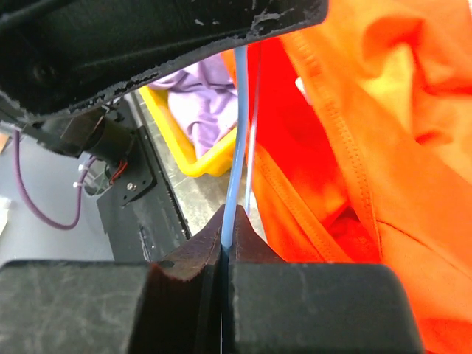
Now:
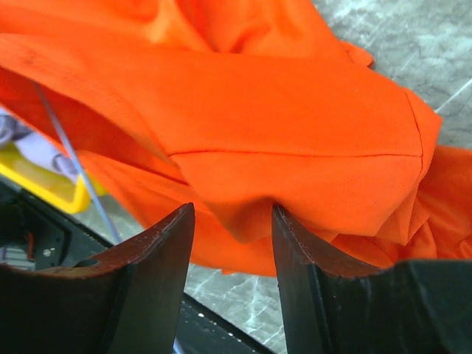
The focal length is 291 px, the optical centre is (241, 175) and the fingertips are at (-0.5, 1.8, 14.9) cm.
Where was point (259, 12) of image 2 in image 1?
[452, 124]
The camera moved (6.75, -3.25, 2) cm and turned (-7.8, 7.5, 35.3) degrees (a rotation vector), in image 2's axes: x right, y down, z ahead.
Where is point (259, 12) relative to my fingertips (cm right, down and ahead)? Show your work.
Match in image 1: (452, 124)
Lens distortion: small
Corrected for the turn = (452, 124) rotated by (7.8, -7.5, -35.3) degrees = (334, -12)
Parallax in x = 334 - 259 = 75 px
Pixels from centre = 334 - 241 = 93 px
Depth = (focal length * move right - pixels from centre * move ahead) / parallax = (291 * 6.75 - 93 * 2) / 75 = (1964.25 - 186) / 75 = 1778.25 / 75 = 23.7 cm
Right of the camera: about 1.5 cm
Down from the camera: about -13.5 cm
From the fingertips = (right, down, depth) - fingertips = (1.5, -13.5, 23.7) - (-0.5, 1.8, 14.9) = (2.0, -15.3, 8.8) cm
Is that point where the fingertips would close? no
